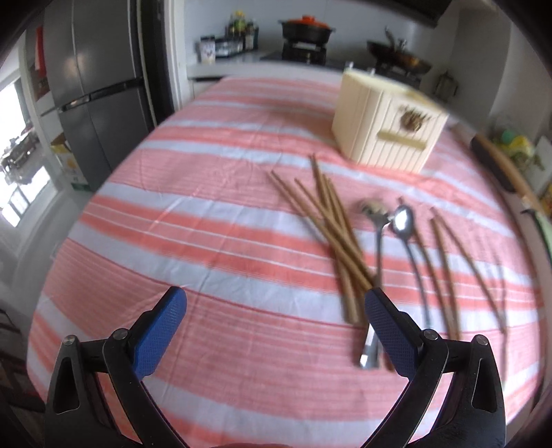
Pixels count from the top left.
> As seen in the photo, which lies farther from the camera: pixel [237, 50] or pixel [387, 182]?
Pixel [237, 50] is farther.
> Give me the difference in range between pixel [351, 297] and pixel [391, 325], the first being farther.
Estimated 98mm.
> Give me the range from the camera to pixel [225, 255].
It's about 194mm away.
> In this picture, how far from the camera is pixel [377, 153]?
It's 278mm away.
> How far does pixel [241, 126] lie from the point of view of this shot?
Around 340mm.
